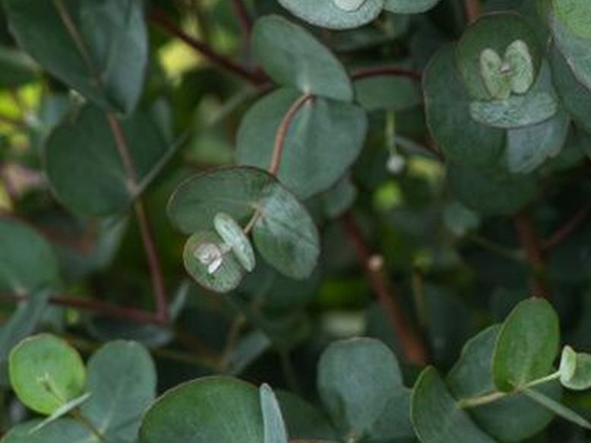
From where the picture was taken, the thin twig near column 141, row 219 is about 710 millimeters away.
The estimated width of the red stem near column 384, row 292 is 5 millimeters.
The distance from the camera to the red stem near column 384, row 292 is 730 millimeters.
